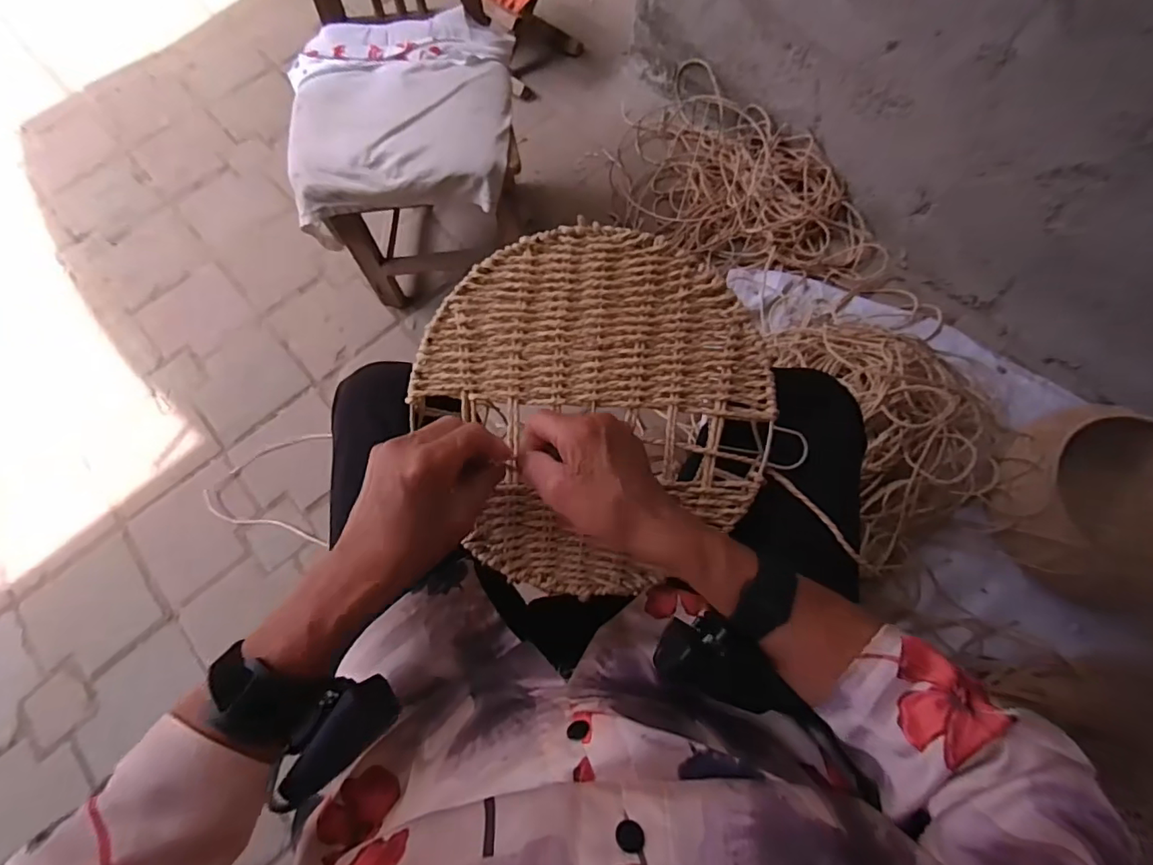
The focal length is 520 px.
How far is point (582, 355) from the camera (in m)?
0.408
